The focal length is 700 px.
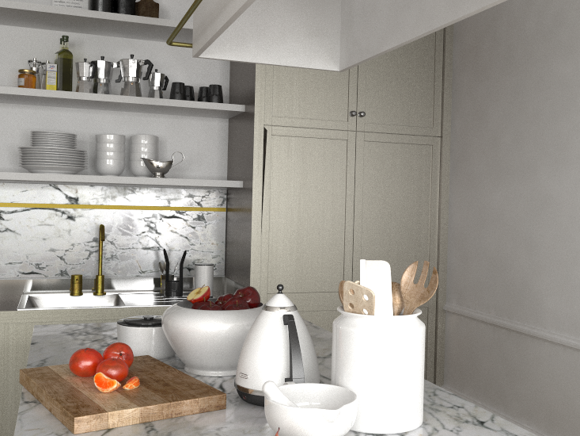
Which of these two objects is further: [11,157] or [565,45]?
[11,157]

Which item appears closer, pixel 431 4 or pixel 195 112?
pixel 431 4

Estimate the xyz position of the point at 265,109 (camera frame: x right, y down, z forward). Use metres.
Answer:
(-0.11, -0.51, 3.31)

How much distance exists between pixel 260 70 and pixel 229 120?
21.8 inches

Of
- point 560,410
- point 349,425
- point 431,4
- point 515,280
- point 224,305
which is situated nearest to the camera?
point 349,425

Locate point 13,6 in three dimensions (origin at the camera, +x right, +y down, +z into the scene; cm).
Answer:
(-120, -92, 312)

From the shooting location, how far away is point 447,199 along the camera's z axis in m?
3.60

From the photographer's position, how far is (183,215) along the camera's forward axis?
3.71 meters

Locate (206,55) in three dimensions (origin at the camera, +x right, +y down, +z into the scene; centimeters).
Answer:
(-21, -41, 176)

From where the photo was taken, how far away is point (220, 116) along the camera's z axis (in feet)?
12.2

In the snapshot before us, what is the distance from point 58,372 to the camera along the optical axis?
5.02 ft

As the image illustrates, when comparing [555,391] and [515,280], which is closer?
[555,391]

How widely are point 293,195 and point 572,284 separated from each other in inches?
52.6

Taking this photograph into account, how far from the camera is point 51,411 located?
52.8 inches

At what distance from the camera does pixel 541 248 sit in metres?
2.89

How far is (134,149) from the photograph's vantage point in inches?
138

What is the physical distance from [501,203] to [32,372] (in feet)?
7.42

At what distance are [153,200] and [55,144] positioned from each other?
0.60 metres

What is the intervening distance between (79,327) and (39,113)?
5.32ft

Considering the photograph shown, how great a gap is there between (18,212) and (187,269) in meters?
0.87

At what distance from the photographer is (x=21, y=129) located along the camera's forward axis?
3474 mm

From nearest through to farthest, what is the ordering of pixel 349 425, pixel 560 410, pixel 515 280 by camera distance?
pixel 349 425, pixel 560 410, pixel 515 280

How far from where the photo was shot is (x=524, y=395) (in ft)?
9.79
